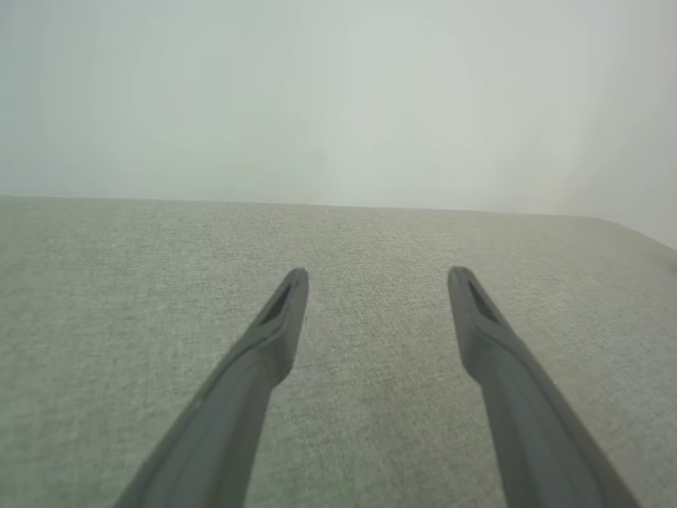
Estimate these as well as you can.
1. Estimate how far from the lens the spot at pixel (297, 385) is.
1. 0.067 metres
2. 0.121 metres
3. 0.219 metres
2
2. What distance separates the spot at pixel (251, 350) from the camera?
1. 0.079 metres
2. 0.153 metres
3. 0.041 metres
1
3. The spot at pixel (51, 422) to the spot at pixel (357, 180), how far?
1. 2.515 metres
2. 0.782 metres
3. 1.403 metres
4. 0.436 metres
4
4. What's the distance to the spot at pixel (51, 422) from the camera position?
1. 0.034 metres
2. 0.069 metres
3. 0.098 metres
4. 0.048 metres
3
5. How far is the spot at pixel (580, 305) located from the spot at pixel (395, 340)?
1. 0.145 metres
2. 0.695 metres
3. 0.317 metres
1
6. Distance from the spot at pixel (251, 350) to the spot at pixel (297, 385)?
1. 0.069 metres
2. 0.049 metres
2
